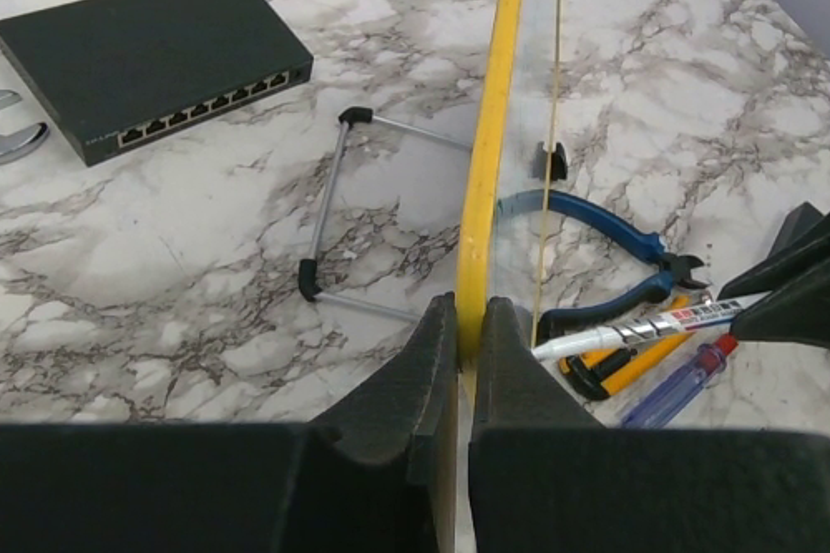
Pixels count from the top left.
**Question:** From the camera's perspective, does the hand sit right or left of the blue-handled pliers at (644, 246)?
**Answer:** left

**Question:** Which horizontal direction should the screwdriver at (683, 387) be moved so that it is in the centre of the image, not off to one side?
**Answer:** left

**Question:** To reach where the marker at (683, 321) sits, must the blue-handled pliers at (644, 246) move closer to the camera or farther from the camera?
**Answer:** closer

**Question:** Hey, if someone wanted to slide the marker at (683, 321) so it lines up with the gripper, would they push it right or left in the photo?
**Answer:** left

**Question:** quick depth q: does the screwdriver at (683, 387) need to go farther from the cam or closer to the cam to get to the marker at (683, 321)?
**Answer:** closer

